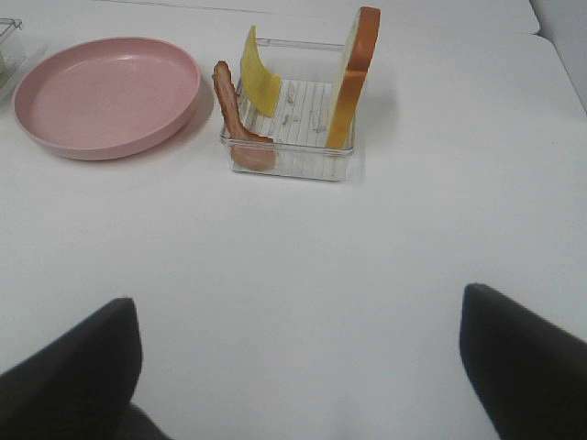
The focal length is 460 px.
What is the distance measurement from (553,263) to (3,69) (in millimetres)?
661

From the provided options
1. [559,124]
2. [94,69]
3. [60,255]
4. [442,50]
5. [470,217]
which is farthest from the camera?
[442,50]

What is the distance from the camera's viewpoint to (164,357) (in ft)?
1.178

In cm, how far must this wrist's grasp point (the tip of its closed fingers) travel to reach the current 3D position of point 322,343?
26.1

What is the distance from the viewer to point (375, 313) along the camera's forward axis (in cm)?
38.5

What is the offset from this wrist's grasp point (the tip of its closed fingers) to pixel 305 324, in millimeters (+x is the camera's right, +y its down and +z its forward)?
(10, 68, 257)

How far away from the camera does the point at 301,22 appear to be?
2.229 feet

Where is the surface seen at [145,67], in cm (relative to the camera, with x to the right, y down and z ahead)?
(-19.0, -17.4, 59.0)

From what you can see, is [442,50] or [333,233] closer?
[333,233]

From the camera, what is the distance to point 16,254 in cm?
41.7

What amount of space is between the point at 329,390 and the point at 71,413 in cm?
28.5

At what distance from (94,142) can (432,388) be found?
0.411 m

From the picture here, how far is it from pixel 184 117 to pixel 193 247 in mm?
162

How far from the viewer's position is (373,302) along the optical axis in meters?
0.391

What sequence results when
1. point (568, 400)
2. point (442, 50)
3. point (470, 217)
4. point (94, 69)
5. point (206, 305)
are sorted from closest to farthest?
point (568, 400) → point (206, 305) → point (470, 217) → point (94, 69) → point (442, 50)

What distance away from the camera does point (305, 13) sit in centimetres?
69.5

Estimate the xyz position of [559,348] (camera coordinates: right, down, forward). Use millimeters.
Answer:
(49, 27, 85)

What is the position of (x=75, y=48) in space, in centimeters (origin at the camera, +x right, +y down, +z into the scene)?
(-27.3, -19.5, 57.9)

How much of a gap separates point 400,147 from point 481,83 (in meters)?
0.168

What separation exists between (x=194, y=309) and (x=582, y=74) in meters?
0.538

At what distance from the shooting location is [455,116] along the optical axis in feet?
1.796

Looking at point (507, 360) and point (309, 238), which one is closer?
point (507, 360)

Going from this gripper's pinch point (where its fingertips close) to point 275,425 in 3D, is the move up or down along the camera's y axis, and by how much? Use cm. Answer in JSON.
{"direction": "down", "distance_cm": 12.7}

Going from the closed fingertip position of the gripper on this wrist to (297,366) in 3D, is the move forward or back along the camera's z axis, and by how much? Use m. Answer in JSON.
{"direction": "forward", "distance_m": 0.235}

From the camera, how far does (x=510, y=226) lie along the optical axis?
0.444 metres

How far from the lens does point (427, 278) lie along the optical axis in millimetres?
407
